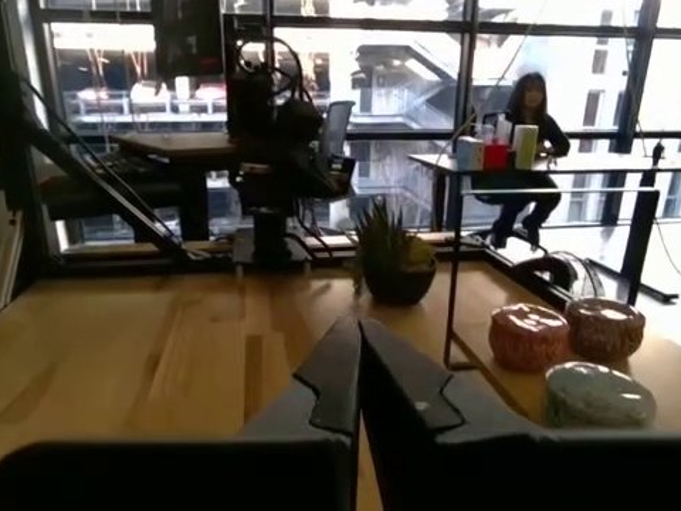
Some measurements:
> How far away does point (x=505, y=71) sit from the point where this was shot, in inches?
Roughly 149.7 in.
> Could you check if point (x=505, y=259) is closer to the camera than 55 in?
Yes.
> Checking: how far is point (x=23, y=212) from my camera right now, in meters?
Roughly 0.655 m.
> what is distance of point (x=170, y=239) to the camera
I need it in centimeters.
Roughly 72.5 cm.
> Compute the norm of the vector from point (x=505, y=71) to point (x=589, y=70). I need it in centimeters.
Roughly 72.1 cm.
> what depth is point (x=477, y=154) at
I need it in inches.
Roughly 97.1 in.
